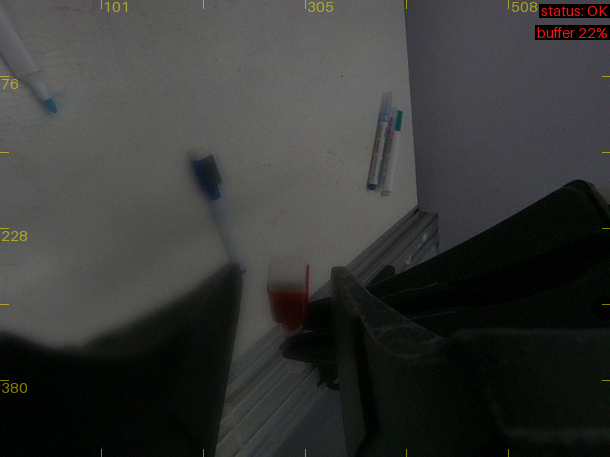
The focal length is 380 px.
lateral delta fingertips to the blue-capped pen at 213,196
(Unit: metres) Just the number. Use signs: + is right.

-0.061

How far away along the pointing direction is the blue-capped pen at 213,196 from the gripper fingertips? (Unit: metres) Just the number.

0.124

